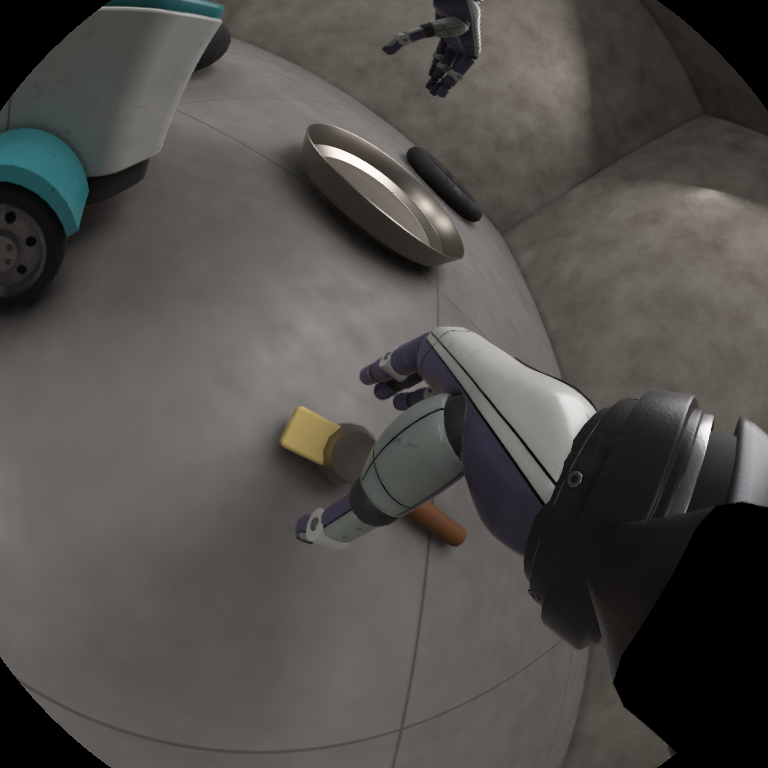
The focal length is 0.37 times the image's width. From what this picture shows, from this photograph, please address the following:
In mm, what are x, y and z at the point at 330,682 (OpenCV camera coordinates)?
(-44, 245, 137)

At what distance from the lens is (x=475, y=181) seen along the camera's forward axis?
1.973 meters

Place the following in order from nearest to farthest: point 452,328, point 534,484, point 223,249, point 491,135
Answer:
1. point 534,484
2. point 452,328
3. point 223,249
4. point 491,135

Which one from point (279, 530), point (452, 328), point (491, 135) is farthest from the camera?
point (491, 135)

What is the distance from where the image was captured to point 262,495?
0.187 meters

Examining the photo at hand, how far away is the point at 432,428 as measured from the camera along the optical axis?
82 mm

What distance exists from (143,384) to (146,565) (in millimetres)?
126

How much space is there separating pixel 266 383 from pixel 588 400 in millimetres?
226

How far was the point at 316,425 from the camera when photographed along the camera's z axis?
0.210m

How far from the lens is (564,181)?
1.735m

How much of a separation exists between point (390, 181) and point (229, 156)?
481 millimetres

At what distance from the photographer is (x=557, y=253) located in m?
1.645

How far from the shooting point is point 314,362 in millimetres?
272

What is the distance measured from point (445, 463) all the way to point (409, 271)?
1.583 feet

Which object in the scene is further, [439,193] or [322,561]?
[439,193]

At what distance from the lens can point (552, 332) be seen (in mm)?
1430

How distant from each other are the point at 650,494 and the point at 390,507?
7.9 centimetres

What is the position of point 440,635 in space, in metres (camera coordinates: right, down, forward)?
(0.063, 0.280, 0.224)

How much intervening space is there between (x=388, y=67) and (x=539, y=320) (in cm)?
230.4

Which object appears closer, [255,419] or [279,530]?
[279,530]

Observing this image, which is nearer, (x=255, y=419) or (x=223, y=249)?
(x=255, y=419)

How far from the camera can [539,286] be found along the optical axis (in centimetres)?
166.8

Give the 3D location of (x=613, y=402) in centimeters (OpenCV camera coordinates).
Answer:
(101.7, 8.2, 97.0)
